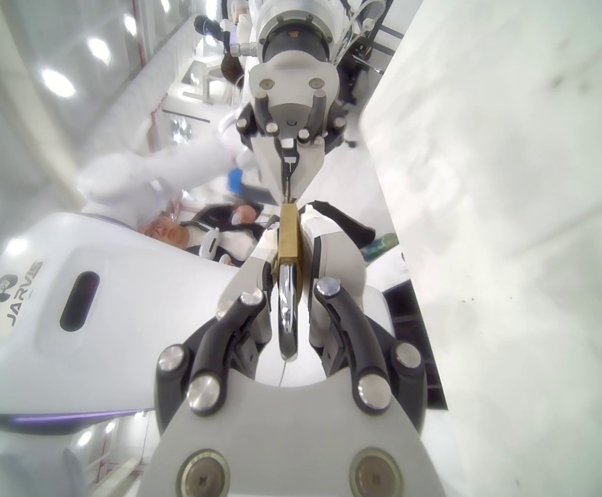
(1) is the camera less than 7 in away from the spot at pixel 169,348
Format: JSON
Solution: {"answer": true}
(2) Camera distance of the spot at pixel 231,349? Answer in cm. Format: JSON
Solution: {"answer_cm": 7.1}
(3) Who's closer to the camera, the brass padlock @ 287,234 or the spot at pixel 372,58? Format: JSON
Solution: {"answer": "brass padlock @ 287,234"}
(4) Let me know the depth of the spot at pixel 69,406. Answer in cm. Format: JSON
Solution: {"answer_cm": 22.0}
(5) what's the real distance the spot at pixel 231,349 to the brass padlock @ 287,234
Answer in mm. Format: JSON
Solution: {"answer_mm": 55}
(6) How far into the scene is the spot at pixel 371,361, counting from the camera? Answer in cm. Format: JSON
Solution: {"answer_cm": 6.4}
